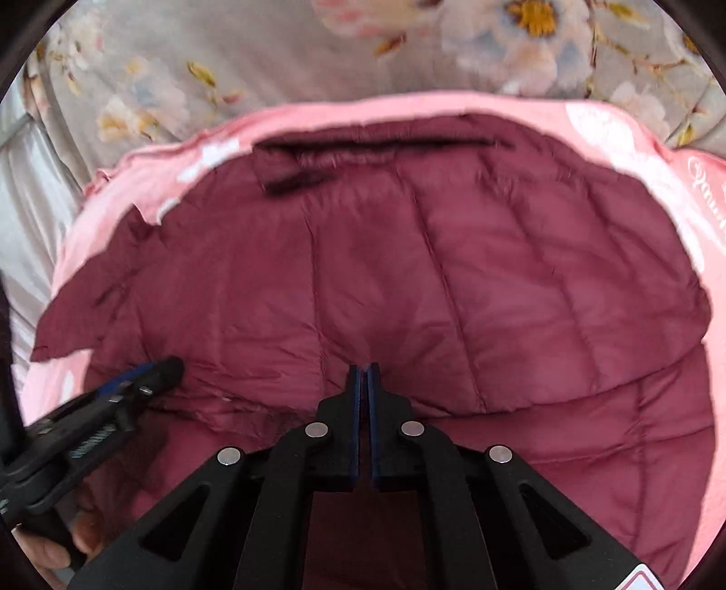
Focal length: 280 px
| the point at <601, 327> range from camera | 10 cm. |
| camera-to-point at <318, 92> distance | 33 cm. |
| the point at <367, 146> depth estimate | 23 cm. |
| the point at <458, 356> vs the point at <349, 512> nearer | The point at <349, 512>. |
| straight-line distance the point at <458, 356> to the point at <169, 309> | 20 cm. |
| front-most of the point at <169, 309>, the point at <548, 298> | The point at <548, 298>. |
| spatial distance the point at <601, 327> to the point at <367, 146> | 23 cm. |
